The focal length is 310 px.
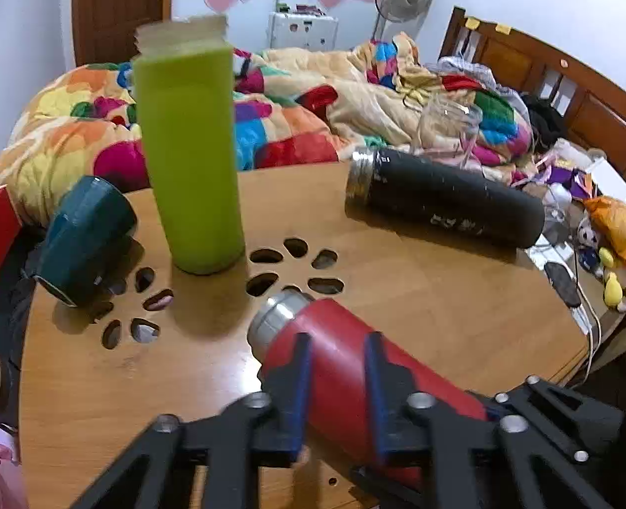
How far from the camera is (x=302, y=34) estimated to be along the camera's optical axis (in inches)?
54.71

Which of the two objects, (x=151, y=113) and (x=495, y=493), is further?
(x=151, y=113)

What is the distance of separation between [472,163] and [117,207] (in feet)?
1.95

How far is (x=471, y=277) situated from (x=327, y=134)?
426mm

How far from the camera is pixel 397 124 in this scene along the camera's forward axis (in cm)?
63.8

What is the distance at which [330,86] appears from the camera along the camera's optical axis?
612mm

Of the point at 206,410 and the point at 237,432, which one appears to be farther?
the point at 206,410

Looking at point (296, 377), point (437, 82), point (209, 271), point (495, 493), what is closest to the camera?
point (495, 493)

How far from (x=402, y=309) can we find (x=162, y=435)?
0.637 ft

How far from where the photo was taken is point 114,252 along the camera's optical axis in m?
0.22

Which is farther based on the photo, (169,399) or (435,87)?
(435,87)

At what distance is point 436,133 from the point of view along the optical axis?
290 mm

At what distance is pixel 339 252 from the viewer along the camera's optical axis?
26.2 centimetres

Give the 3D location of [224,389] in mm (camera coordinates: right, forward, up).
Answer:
(-57, 173, -83)

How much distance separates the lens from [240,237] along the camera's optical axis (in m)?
0.24

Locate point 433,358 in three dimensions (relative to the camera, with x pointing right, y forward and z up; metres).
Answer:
(0.085, 0.197, -0.074)

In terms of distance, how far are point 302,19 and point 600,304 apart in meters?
1.82

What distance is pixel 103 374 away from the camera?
0.17 metres

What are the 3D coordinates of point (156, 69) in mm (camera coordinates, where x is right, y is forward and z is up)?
(-82, 120, 94)

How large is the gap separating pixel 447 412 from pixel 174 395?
0.16 m

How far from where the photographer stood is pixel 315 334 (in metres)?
0.14

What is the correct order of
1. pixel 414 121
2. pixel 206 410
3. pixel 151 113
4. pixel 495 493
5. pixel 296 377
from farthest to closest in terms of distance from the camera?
pixel 414 121 > pixel 206 410 > pixel 151 113 > pixel 296 377 > pixel 495 493

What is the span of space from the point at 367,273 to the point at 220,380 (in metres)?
0.14
